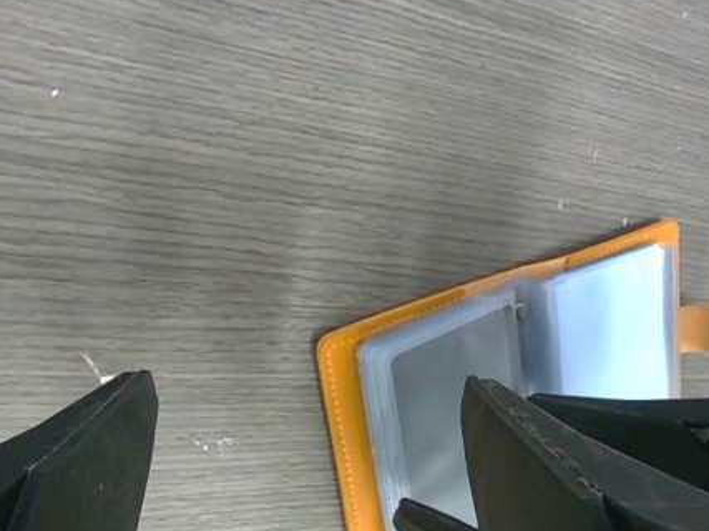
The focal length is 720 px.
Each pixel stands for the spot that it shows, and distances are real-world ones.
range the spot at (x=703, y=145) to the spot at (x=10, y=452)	11 inches.
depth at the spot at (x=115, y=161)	7 inches.
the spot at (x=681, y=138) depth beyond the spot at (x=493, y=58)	2 inches.
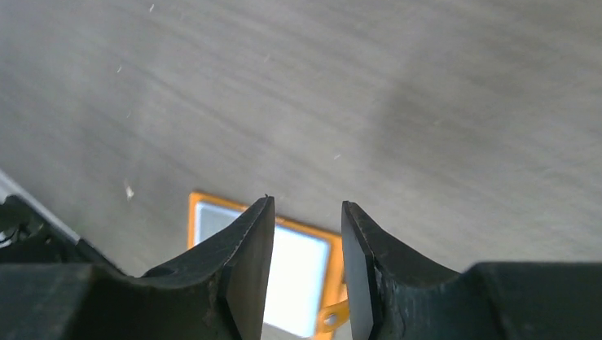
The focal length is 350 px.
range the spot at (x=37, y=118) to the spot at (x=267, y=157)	12 inches.
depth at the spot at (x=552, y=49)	8 inches.
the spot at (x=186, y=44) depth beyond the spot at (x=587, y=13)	5 inches.
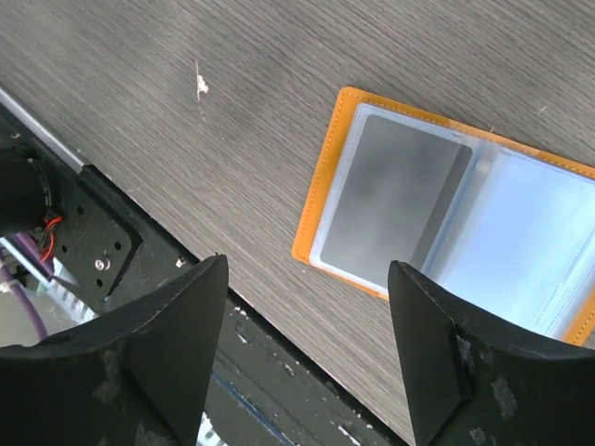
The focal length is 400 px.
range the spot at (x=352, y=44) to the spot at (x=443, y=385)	7 inches.
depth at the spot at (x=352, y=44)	8 inches.
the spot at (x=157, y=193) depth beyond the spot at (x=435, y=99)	3 inches.
